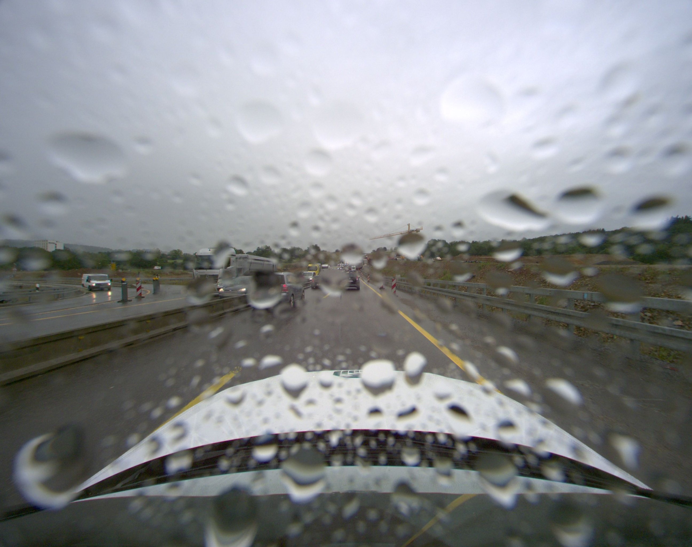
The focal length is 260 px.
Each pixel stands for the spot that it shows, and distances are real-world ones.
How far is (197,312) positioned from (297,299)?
5.08 meters

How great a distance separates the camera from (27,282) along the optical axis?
152 feet

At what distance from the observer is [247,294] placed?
12125mm

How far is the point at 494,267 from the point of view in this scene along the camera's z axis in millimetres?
24012

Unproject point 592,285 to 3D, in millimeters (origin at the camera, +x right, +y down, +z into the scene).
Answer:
(11834, 633, 12675)

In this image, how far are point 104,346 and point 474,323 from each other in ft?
29.8

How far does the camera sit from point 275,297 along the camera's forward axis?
10.4 m

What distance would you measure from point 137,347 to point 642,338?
31.4ft

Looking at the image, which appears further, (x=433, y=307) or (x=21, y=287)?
(x=21, y=287)

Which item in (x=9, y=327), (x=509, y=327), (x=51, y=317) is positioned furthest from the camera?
(x=51, y=317)

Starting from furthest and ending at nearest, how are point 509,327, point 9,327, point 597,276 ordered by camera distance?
point 597,276
point 9,327
point 509,327

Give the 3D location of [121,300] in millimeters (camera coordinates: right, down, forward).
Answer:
(-15460, 1884, 17440)

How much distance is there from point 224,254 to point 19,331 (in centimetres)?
1181

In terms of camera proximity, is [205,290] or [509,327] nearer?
[509,327]

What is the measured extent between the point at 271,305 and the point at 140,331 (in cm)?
470

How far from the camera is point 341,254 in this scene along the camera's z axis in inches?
910

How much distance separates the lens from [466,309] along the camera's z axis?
36.7 ft

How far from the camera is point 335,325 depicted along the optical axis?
752 centimetres

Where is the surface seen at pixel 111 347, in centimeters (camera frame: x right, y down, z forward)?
(-481, 150, 520)

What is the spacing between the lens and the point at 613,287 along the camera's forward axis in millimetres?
11475

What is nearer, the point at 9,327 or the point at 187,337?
the point at 187,337

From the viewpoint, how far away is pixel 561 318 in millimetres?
5776

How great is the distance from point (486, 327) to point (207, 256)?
18501 millimetres
